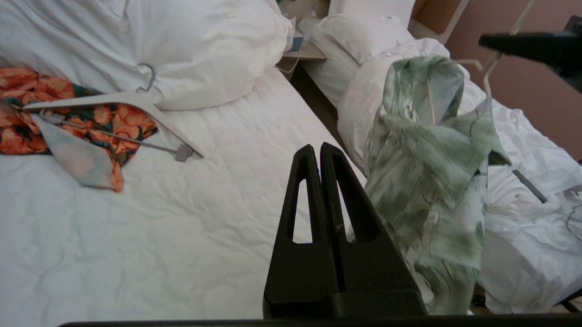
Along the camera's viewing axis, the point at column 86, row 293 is 0.527 meters out.
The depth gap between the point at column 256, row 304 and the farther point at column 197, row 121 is 0.337 meters.
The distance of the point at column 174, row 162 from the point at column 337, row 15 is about 1.425 meters.
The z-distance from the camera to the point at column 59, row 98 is 0.766 meters.
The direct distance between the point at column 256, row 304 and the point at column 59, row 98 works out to 0.728 meters.
